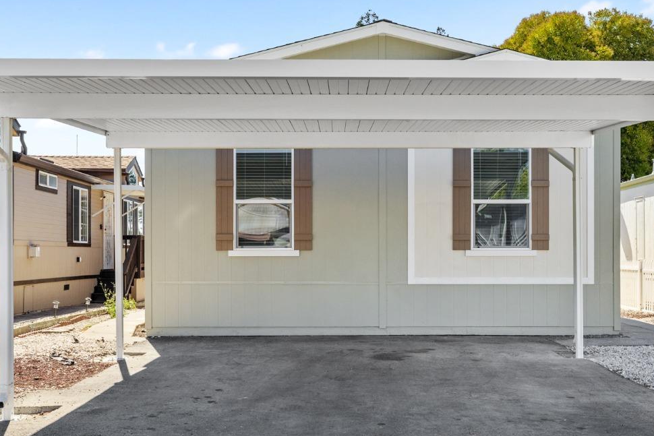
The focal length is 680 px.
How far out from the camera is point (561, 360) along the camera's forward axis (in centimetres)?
791

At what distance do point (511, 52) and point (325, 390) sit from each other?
5.94m

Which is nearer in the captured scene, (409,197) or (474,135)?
(474,135)

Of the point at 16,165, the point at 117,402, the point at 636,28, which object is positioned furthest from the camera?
the point at 636,28

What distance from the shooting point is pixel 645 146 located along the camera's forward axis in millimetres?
24837

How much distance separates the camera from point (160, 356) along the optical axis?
27.5 feet

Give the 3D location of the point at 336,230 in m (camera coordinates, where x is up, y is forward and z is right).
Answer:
(-0.18, 9.94, 0.15)

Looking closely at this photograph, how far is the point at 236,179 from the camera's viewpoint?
33.1 ft

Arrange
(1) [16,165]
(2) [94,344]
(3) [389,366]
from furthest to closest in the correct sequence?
(1) [16,165], (2) [94,344], (3) [389,366]

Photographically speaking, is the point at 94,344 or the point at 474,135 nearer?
the point at 474,135

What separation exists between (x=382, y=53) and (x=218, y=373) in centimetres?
532

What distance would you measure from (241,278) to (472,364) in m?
3.77

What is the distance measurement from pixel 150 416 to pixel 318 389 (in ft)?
5.45

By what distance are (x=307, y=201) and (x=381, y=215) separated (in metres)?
1.10

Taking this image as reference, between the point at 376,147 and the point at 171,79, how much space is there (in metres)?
3.46

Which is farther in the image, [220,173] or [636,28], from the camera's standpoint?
[636,28]

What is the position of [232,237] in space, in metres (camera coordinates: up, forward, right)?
(-0.29, 9.89, -1.37)

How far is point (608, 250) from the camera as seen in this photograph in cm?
980

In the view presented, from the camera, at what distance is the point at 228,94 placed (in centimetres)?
574

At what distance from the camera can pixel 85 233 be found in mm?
17274

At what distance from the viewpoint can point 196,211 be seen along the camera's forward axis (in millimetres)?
10000

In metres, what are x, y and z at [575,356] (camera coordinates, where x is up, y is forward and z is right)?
(-1.69, 8.10, 3.03)

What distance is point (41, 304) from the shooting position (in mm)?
14461
